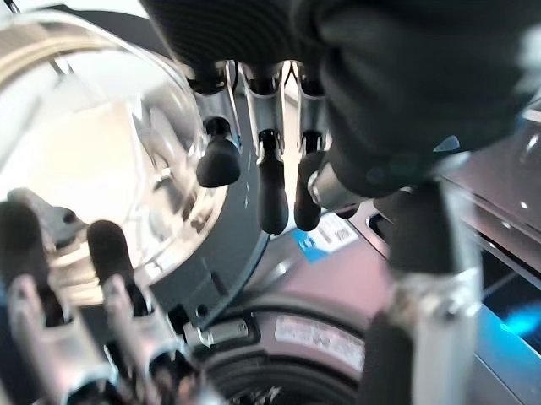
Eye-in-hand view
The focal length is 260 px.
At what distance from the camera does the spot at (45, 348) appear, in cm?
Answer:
8.7 cm
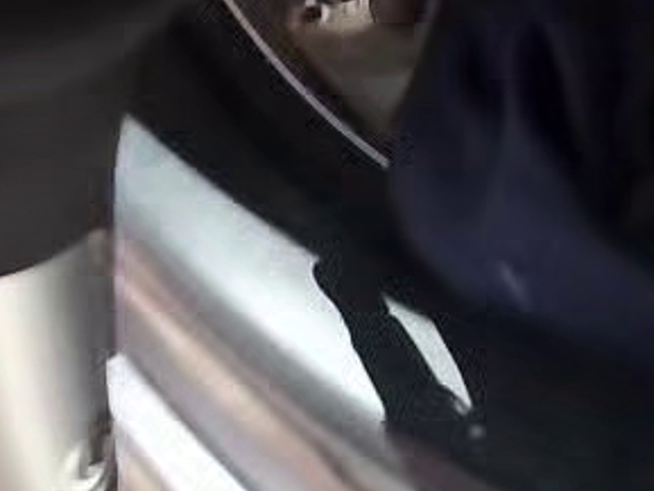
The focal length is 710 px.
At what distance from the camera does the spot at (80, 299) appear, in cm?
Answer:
7.7 cm
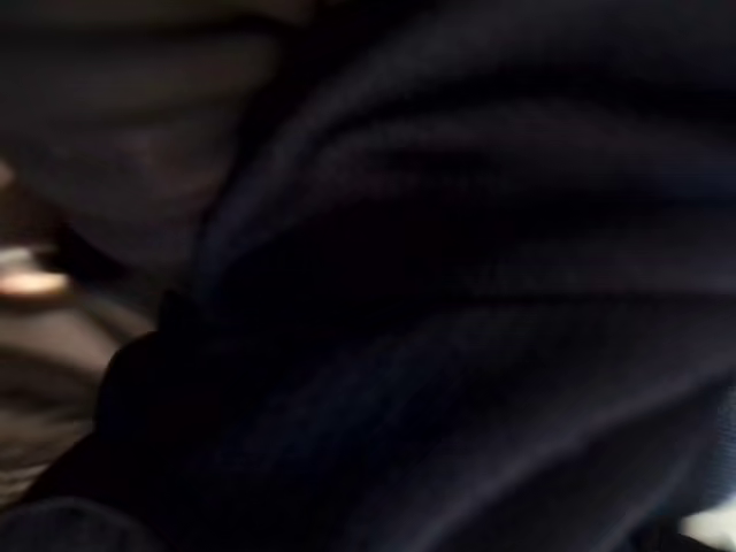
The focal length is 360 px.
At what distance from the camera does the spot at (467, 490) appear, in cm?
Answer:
6.2 cm
